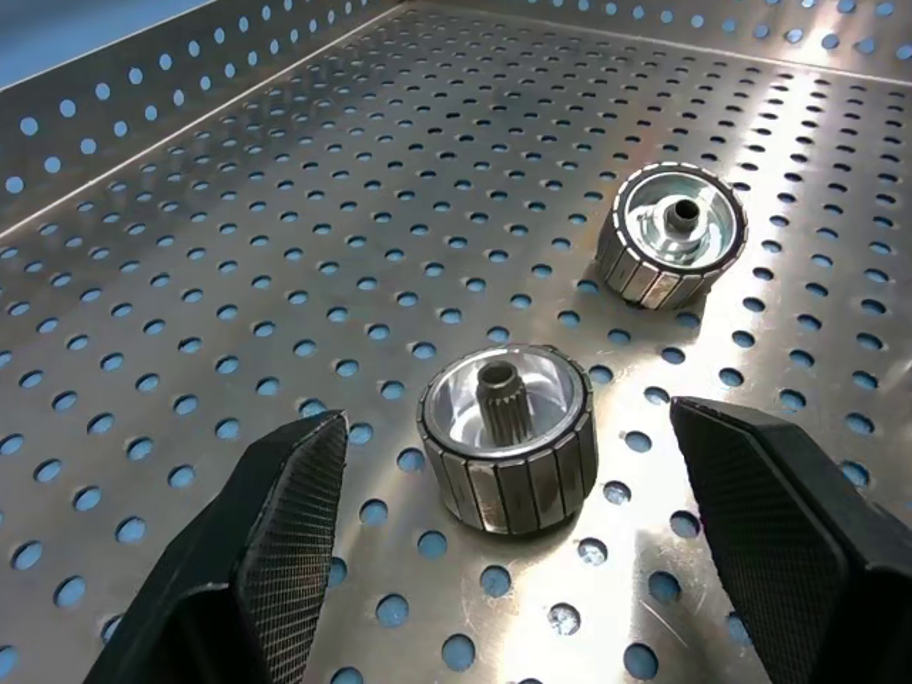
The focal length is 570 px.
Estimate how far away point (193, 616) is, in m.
0.061
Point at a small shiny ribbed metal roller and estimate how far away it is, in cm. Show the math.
Pixel: (505, 413)
Edges: (499, 347), (515, 533)
Size in the image = sqrt((515 - 499)**2 + (533 - 347)**2) = 187 px
Real size ~ 3.9 cm
Depth = focal length * real size / size in the image = 570 * 3.9 / 187 = 11.9 cm
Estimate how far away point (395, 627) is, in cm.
11.2
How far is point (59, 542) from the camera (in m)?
0.129
